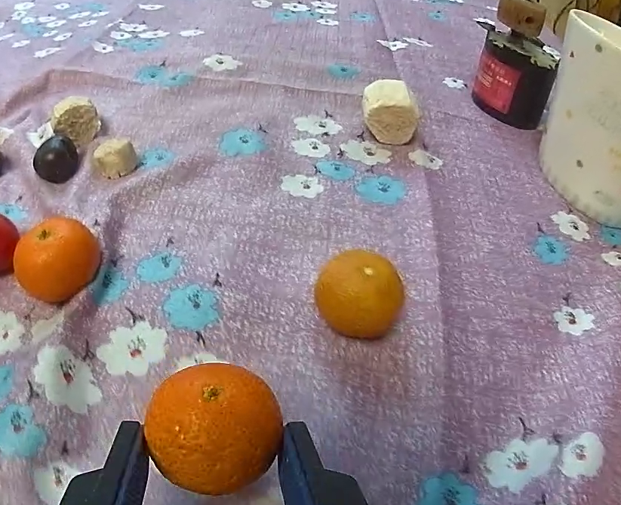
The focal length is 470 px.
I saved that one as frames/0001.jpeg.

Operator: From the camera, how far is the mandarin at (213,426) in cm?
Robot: 9.6
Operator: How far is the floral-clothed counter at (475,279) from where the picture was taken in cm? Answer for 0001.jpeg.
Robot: 19.8
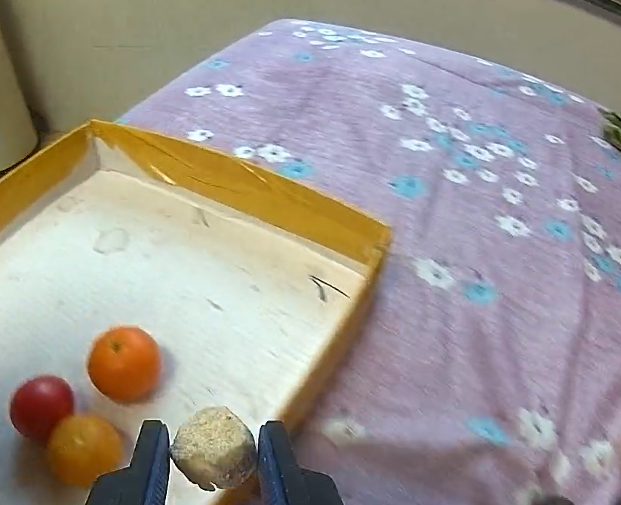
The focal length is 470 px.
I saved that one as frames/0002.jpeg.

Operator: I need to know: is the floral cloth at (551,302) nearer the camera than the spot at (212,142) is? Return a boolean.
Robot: True
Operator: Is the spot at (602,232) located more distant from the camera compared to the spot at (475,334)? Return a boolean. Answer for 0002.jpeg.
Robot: True
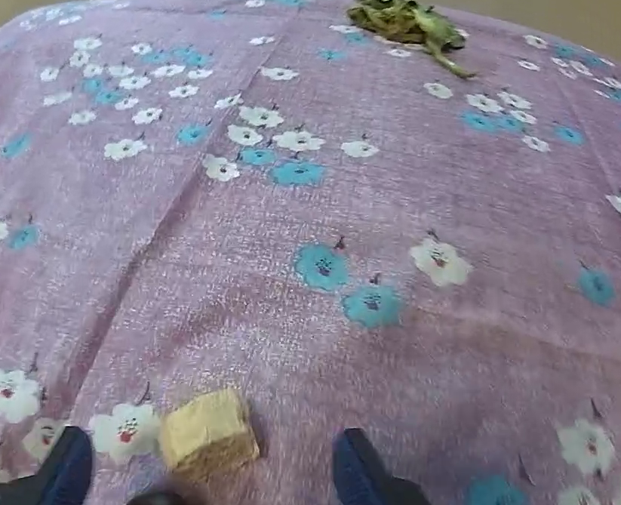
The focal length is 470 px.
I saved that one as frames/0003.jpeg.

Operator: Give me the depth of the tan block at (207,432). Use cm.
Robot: 11.5
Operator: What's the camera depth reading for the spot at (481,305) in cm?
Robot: 18.1
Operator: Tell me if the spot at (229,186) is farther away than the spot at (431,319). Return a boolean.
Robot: True
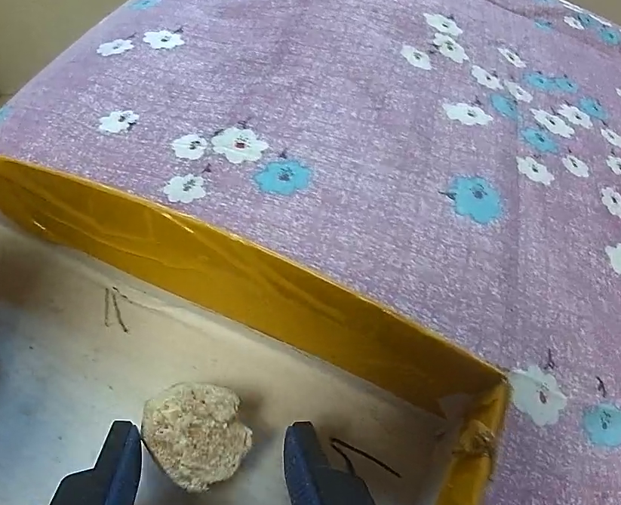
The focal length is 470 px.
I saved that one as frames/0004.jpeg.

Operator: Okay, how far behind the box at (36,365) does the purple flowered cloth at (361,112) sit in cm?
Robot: 9.4
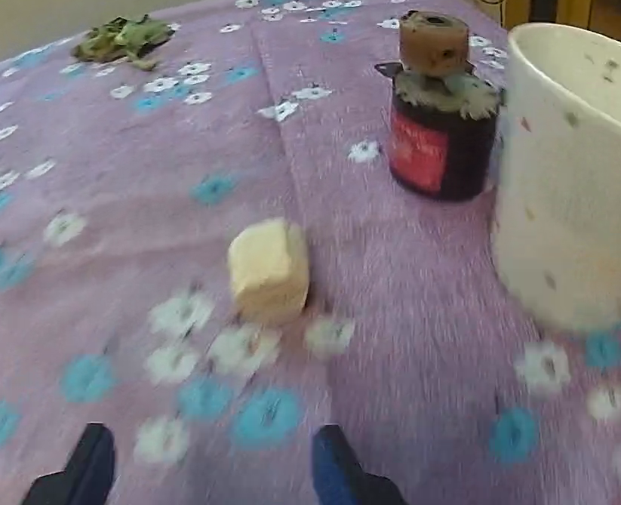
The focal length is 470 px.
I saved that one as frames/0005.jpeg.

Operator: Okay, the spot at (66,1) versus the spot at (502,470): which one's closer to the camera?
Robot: spot at (502,470)
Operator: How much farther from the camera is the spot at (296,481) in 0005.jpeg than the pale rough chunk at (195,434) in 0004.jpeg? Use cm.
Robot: 3.2
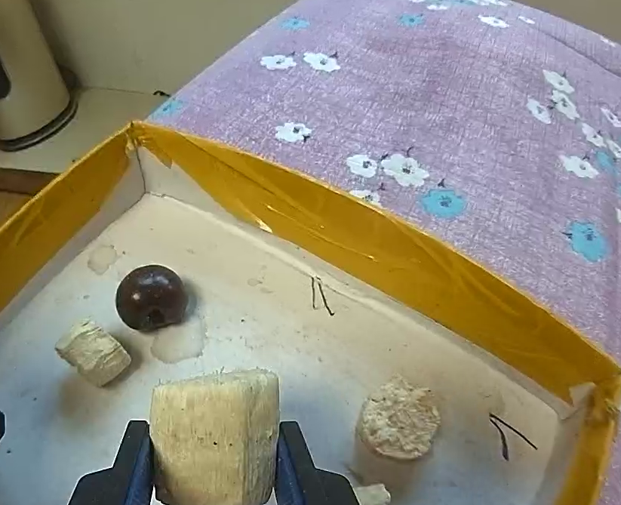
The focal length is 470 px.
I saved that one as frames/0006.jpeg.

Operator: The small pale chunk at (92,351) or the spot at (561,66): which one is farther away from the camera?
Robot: spot at (561,66)
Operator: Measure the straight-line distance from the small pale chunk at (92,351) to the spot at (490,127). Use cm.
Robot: 25.8
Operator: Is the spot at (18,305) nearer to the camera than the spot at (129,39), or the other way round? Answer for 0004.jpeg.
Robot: spot at (18,305)
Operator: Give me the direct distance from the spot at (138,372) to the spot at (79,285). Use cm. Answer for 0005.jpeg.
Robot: 6.3
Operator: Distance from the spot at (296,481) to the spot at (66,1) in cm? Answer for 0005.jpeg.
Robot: 124.5
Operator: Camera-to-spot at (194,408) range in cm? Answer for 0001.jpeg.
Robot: 9.8
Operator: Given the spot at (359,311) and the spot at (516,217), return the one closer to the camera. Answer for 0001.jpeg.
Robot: spot at (359,311)
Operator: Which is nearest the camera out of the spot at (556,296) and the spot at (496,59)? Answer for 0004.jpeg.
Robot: spot at (556,296)
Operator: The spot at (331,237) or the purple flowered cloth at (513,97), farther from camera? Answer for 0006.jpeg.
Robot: purple flowered cloth at (513,97)
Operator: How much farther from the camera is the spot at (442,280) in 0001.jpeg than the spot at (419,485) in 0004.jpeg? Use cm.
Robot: 7.2
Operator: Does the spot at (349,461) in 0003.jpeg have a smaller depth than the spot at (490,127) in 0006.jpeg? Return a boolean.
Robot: True
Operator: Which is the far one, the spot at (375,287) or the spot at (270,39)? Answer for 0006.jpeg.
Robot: spot at (270,39)
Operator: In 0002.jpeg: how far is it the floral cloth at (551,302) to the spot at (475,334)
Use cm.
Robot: 6.7
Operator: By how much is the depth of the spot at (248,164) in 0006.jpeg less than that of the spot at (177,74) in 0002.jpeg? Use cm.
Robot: 130.2
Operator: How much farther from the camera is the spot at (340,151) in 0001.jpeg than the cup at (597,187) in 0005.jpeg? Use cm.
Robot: 12.6
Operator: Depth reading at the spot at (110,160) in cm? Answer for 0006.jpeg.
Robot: 19.2
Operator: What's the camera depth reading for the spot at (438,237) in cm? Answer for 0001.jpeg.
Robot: 21.4
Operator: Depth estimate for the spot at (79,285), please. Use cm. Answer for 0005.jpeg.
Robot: 20.7
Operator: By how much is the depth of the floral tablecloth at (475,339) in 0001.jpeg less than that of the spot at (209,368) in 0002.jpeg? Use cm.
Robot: 4.2
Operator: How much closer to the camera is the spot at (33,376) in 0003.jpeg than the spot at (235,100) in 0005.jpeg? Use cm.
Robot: 18.1
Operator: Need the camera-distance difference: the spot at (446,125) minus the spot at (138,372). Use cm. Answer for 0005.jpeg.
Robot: 3.2
